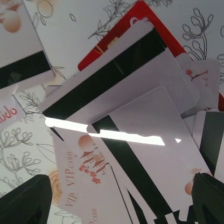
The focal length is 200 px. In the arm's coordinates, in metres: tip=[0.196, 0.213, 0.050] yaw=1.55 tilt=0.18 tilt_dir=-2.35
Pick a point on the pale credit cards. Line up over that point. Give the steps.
Pale credit cards: pixel (140, 84)
Where the gripper would land: (132, 146)
Error right in the image ≈ 0.005 m
Error up in the image ≈ 0.041 m
Image right, in the arm's axes = (cos(yaw), sin(yaw)) = (cos(1.55), sin(1.55)) = (0.021, 1.000)
Image up, in the arm's axes = (-sin(yaw), cos(yaw)) = (-1.000, 0.021)
Move = error right × image right + error up × image up = 0.005 × (0.021, 1.000) + 0.041 × (-1.000, 0.021) = (-0.041, 0.006) m
New position = tip + move = (0.196, 0.213) + (-0.041, 0.006) = (0.155, 0.219) m
Distance to move = √((-0.041)² + 0.006²) = 0.041 m
Lined up already (within 0.02 m)? 0.041 ≥ 0.02, so no
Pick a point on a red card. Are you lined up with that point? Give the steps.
Red card: pixel (126, 27)
Where the gripper would land: (132, 146)
Error right in the image ≈ -0.004 m
Error up in the image ≈ 0.073 m
Image right, in the arm's axes = (cos(yaw), sin(yaw)) = (cos(1.55), sin(1.55)) = (0.021, 1.000)
Image up, in the arm's axes = (-sin(yaw), cos(yaw)) = (-1.000, 0.021)
Move = error right × image right + error up × image up = -0.004 × (0.021, 1.000) + 0.073 × (-1.000, 0.021) = (-0.073, -0.002) m
New position = tip + move = (0.196, 0.213) + (-0.073, -0.002) = (0.123, 0.211) m
Distance to move = √((-0.073)² + (-0.002)²) = 0.073 m
Lined up (within 0.02 m)? 0.073 ≥ 0.02, so no
